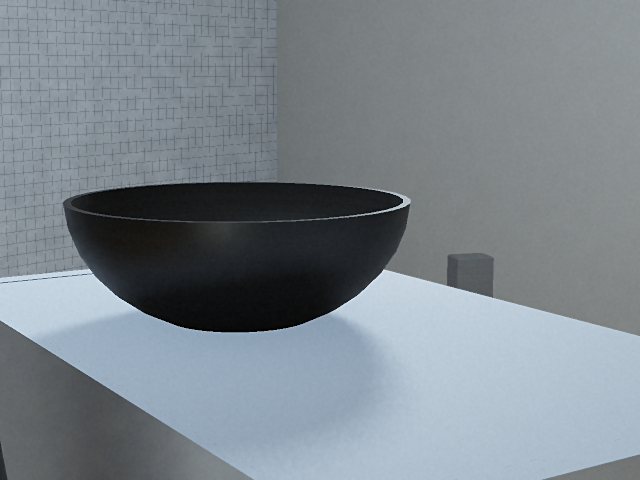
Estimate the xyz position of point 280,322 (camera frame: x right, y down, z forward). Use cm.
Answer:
(-1.5, 3.1, 43.3)

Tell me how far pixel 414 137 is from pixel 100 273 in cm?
347.5

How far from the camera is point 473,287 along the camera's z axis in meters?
3.105

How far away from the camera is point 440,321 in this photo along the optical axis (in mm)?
461

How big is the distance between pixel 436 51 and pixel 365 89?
317mm

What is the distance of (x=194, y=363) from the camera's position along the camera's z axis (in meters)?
0.396

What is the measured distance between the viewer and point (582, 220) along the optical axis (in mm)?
3518

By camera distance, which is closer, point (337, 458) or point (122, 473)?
point (337, 458)

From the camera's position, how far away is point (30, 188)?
338.1 cm

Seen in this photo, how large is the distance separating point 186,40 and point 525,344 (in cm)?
351.7

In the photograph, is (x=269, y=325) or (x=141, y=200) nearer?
(x=269, y=325)

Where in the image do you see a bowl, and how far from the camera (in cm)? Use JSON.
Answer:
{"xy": [237, 256], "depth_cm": 39.9}

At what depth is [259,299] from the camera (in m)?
0.413

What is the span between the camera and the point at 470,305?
49.2 centimetres

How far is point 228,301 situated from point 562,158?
3232 mm

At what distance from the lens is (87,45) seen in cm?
349.8

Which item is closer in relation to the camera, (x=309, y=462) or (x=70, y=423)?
(x=309, y=462)

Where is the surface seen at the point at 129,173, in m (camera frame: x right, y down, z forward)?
(-0.618, -0.216, 3.684)
